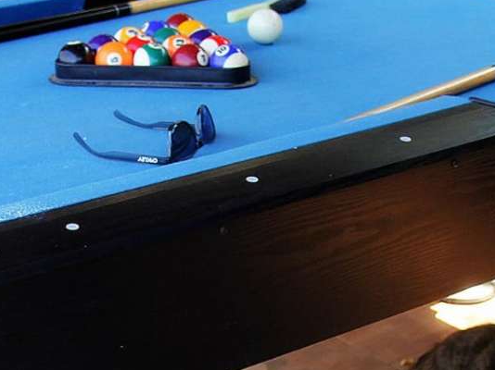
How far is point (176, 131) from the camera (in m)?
1.908
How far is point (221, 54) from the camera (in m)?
2.283
